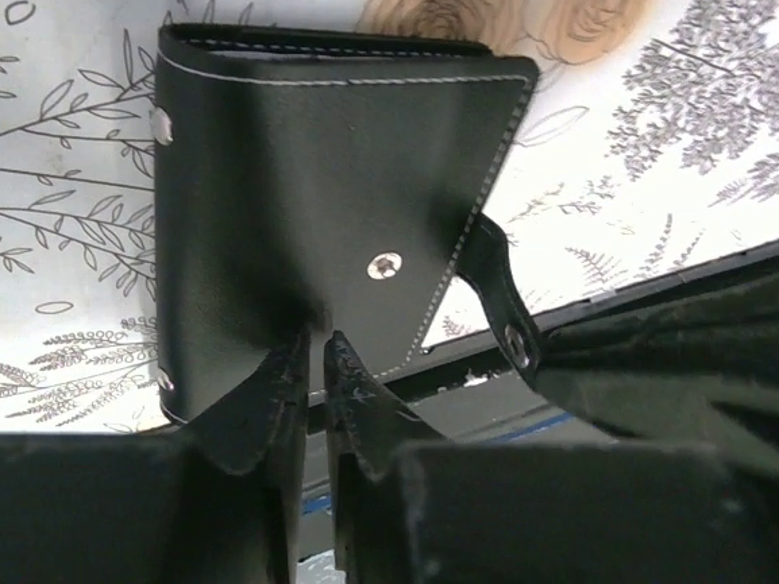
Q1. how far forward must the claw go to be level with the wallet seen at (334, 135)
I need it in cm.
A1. 0.8

